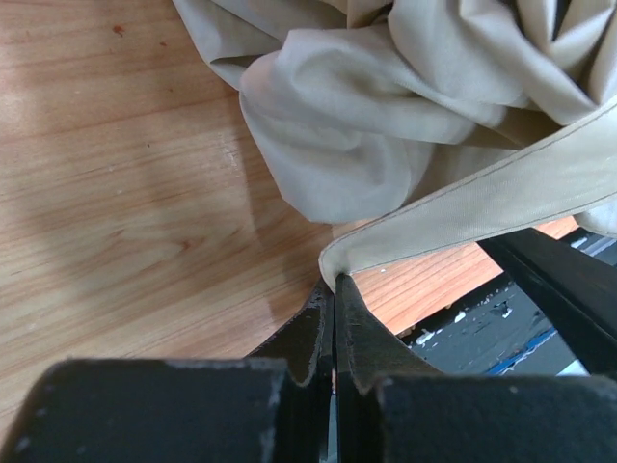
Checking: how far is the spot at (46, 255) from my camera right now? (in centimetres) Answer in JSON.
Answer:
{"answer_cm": 10.5}
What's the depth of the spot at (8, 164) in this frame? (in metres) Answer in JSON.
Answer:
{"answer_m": 0.094}
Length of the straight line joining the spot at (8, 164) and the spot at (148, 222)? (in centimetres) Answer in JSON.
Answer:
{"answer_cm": 3.2}
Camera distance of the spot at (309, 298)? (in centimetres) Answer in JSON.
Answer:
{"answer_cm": 12.0}
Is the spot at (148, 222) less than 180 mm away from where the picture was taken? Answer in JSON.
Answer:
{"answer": true}
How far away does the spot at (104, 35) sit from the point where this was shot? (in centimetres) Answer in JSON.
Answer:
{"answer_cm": 9.3}
